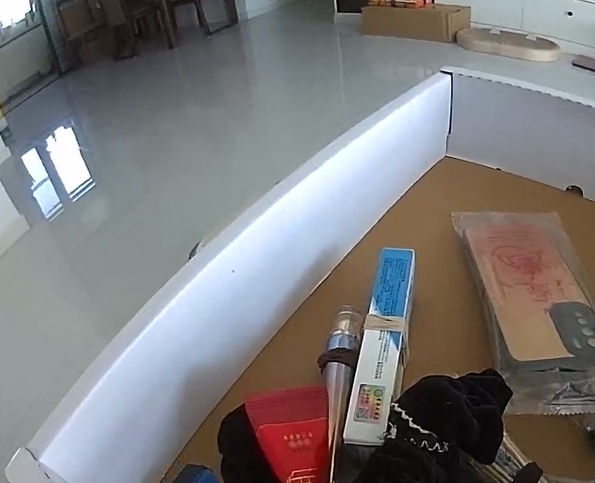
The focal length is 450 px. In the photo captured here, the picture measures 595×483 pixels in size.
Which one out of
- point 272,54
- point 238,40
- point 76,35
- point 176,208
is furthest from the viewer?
point 76,35

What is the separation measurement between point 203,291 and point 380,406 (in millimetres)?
123

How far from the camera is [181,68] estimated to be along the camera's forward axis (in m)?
3.204

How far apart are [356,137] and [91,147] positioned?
8.106ft

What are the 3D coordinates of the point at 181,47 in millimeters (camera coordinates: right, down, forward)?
(-1126, -1792, 3820)

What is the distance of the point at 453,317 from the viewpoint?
0.320 m

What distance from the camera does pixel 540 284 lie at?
302 mm

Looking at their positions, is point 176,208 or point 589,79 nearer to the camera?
point 176,208

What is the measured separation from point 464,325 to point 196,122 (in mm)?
2175

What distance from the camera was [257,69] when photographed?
8.983ft

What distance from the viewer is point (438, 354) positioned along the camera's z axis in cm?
29.8

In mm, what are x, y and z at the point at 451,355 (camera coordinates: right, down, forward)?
(107, 78, 296)

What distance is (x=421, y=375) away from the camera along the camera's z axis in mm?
288

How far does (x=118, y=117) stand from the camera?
2.702m

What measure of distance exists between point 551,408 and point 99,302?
1.380 meters

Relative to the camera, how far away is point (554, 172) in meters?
0.416

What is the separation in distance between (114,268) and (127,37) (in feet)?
11.682

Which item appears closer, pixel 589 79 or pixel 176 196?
pixel 176 196

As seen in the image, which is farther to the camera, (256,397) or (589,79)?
(589,79)

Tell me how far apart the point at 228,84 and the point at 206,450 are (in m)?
2.613

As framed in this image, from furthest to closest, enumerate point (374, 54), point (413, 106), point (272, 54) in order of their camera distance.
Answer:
point (272, 54)
point (374, 54)
point (413, 106)

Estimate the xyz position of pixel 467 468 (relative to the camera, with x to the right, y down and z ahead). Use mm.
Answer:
(89, 121, 208)

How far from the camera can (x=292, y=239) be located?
12.82 inches
